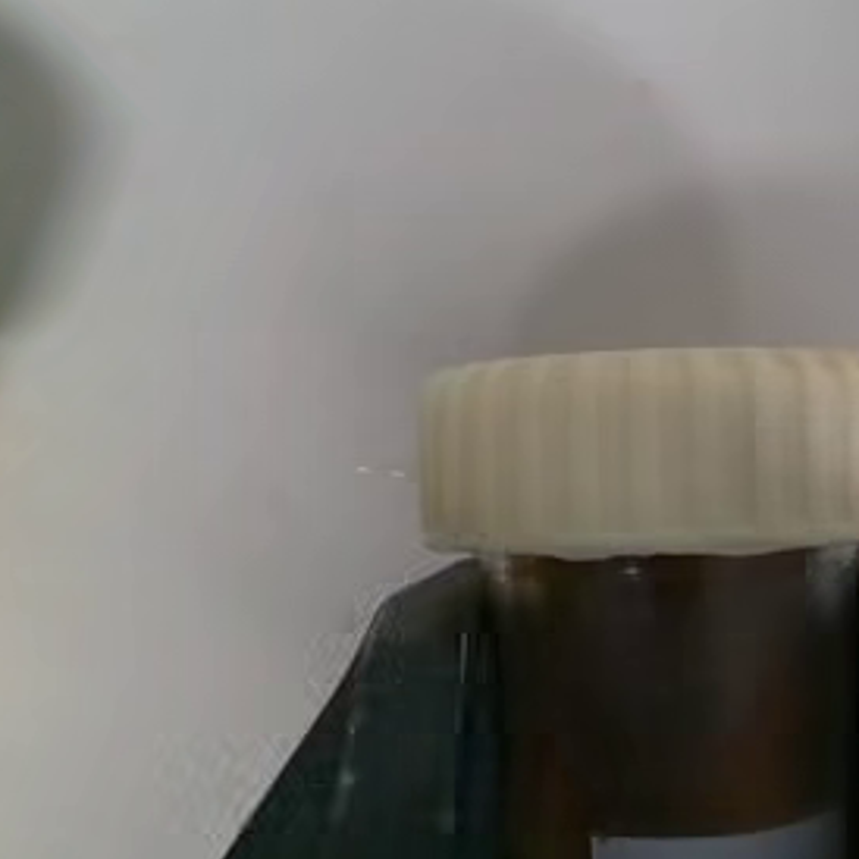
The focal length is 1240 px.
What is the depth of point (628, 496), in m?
0.076
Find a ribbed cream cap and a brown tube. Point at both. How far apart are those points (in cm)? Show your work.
Ribbed cream cap: pixel (666, 446), depth ≈ 7.6 cm
Brown tube: pixel (681, 769), depth ≈ 7.9 cm
Offset across the image ≈ 2.1 cm
Depth offset = 7.9 − 7.6 = 0.3 cm
Total distance = √(offset across the image² + depth offset²) = √(2.1² + 0.3²) = 2.1 cm
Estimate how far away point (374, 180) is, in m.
0.108
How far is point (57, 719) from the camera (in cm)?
11.0
